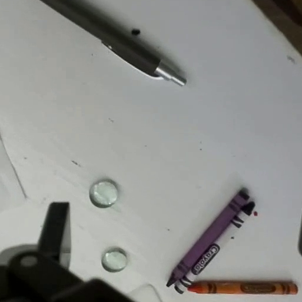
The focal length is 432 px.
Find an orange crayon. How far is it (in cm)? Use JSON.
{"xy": [244, 288], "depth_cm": 33.6}
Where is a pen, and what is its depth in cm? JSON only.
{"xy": [98, 20], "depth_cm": 26.2}
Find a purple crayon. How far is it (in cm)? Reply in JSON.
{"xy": [209, 236], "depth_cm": 31.8}
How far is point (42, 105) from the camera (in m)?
0.28
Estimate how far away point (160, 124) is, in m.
0.29
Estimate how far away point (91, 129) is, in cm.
28.9
